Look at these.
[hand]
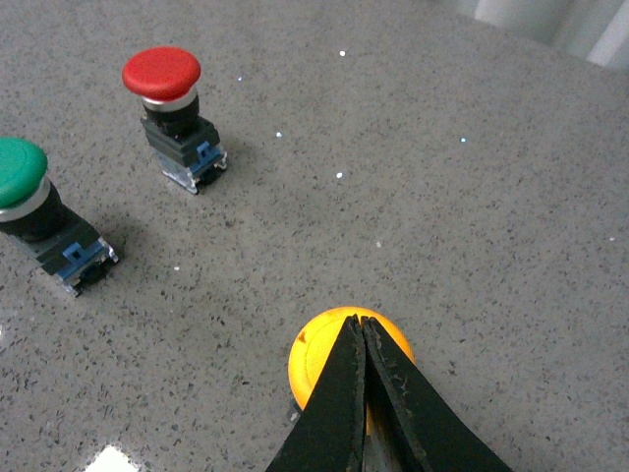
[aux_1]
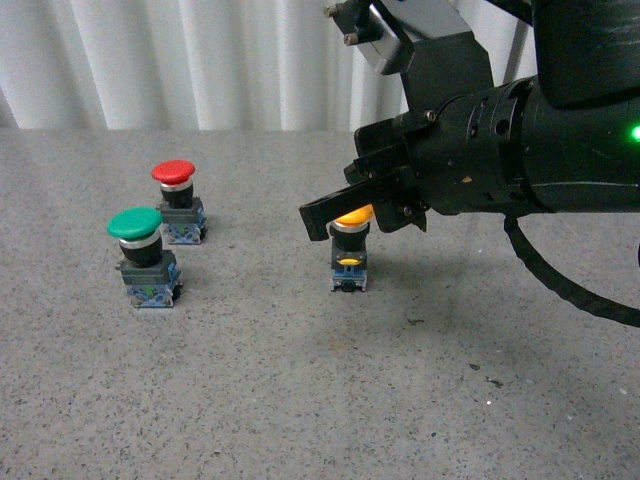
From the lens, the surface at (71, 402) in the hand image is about 17.9 cm away.
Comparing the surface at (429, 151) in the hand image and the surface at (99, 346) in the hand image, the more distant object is the surface at (429, 151) in the hand image.
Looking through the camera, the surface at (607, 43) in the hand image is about 36.3 cm away.
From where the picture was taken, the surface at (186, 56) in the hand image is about 20.4 cm away.
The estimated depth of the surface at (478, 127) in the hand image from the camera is 30.7 cm.
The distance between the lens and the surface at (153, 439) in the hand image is 17.2 cm.
